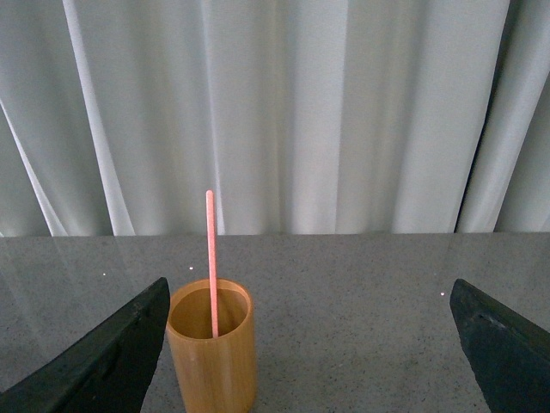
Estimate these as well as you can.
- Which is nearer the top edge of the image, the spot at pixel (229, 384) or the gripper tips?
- the gripper tips
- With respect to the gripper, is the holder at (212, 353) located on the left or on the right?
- left
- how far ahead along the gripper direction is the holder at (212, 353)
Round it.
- 0.11 metres
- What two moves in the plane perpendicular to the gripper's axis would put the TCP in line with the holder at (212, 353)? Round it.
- left: 0.06 metres; down: 0.17 metres
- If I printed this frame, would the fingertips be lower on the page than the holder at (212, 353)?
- no
